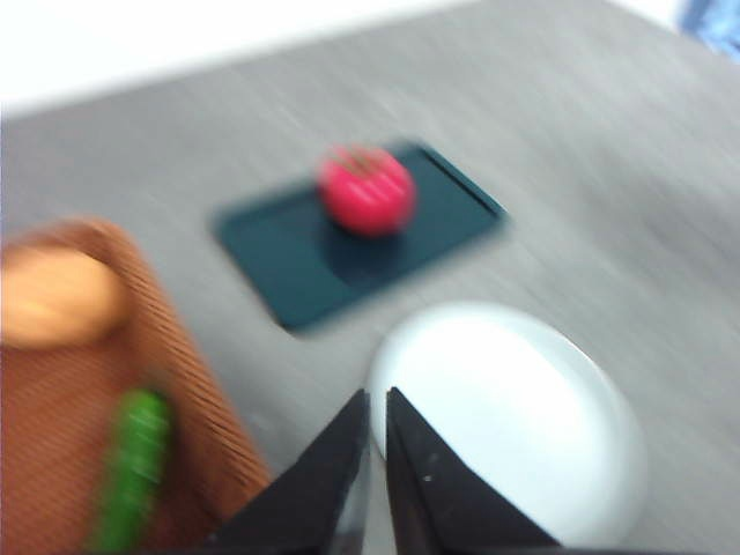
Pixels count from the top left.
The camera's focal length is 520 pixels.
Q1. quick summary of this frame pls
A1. A blurry view of a grey surface with a red tomato-like item on a dark tray, a white plate, and a brown container holding a green pepper-like item and a rounded orange-tan item, with a dark gripper at the bottom edge.

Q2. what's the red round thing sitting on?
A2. It's sitting on the dark rectangular tray.

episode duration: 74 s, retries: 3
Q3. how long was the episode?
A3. 74 s

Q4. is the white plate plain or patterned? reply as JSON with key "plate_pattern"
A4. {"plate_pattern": "plain"}

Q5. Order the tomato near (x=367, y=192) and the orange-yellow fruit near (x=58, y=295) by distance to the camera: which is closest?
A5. The orange-yellow fruit

